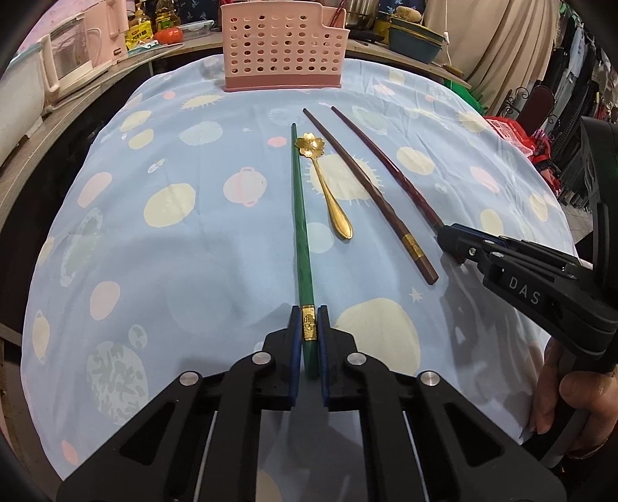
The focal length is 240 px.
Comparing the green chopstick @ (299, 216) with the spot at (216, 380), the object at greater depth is the green chopstick @ (299, 216).
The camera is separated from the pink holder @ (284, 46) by 24.1cm.
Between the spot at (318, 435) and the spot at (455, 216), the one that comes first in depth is the spot at (318, 435).
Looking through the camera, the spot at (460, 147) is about 26.0cm away.
